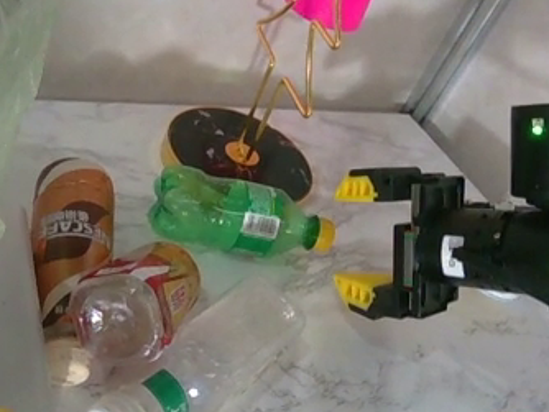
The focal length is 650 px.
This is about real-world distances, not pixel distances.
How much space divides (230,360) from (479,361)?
280 mm

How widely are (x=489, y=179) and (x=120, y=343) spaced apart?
64.4cm

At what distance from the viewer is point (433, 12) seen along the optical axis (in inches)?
33.22

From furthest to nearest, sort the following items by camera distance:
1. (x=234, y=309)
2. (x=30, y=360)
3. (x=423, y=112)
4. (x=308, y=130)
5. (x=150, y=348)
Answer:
(x=423, y=112)
(x=308, y=130)
(x=234, y=309)
(x=150, y=348)
(x=30, y=360)

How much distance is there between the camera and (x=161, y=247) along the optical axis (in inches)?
17.33

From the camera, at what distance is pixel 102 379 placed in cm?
39.6

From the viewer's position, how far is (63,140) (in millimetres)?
583

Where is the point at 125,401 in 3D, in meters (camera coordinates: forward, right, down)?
(0.357, -0.085, 0.112)

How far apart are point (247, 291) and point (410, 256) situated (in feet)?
0.391

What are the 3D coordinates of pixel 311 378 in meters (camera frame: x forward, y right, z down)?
(0.488, 0.028, 0.132)

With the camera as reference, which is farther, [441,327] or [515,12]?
[515,12]

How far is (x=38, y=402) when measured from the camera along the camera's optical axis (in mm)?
332

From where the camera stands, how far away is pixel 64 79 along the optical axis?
643 millimetres

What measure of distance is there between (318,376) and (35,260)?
227mm

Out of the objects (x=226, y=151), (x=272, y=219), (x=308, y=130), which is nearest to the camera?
(x=272, y=219)

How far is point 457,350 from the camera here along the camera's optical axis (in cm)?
57.9

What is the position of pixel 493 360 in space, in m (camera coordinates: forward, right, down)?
(0.590, 0.200, 0.142)

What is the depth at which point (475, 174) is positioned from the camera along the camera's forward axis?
904mm

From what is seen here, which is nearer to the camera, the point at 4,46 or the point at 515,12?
the point at 4,46

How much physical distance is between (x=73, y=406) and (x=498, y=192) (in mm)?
655

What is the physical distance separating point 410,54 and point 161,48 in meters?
0.362

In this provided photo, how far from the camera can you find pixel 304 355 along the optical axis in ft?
1.652
